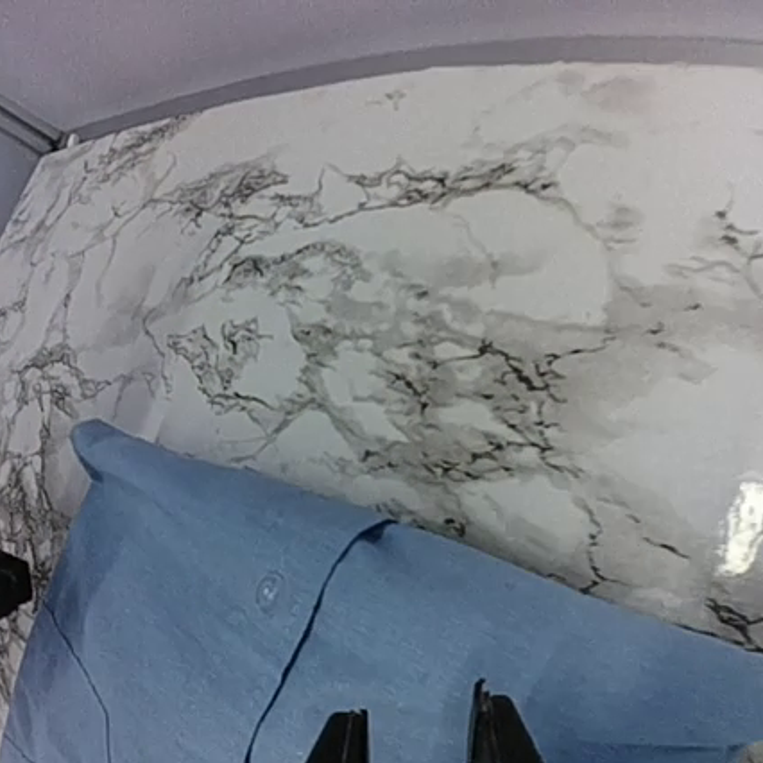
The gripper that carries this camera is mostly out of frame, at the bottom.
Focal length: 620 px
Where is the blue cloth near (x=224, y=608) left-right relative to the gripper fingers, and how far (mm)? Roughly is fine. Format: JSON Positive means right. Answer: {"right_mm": -60}
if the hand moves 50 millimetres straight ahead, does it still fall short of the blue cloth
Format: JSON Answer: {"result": true}
